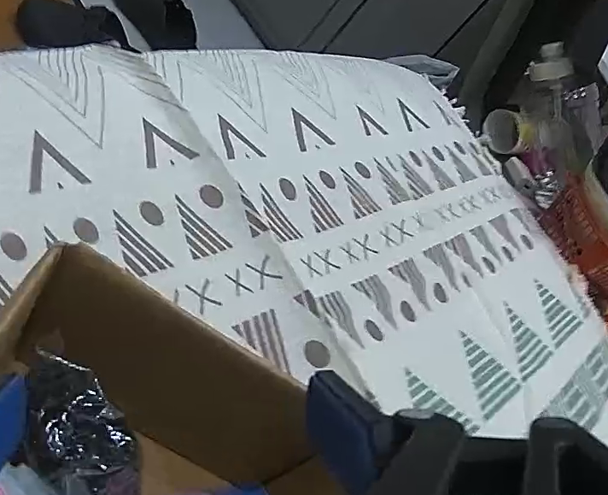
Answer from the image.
the orange basket at (x=602, y=244) depth (from camera): 0.664 metres
camera-to-brown cardboard box at (x=174, y=335) distance: 0.245 metres
camera-to-point at (x=376, y=205) distance: 0.516 metres
distance the orange basket at (x=602, y=244) to the brown cardboard box at (x=174, y=335): 0.574 metres
the point at (x=421, y=8) z distance from camera: 1.239 metres
closer to viewer the point at (x=419, y=394) vs the point at (x=284, y=14): the point at (x=419, y=394)
